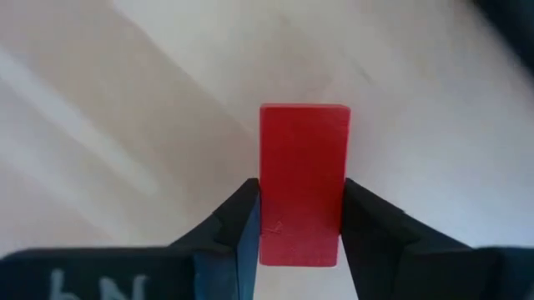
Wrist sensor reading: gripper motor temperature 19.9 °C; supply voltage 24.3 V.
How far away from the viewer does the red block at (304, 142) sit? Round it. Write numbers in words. nine centimetres
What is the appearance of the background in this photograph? Pale, whitish-beige and blurred
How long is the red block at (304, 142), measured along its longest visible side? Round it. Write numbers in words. six centimetres
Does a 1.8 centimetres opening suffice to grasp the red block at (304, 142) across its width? no
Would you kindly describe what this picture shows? A red rectangular block is positioned between two dark gripper fingers, with a pale, blurred background behind it.
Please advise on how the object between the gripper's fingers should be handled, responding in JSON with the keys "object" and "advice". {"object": "red rectangular block", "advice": "Hold it by its two long sides with even, moderate pressure, and lower it gently before opening the fingers."}
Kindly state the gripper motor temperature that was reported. 19.9 °C
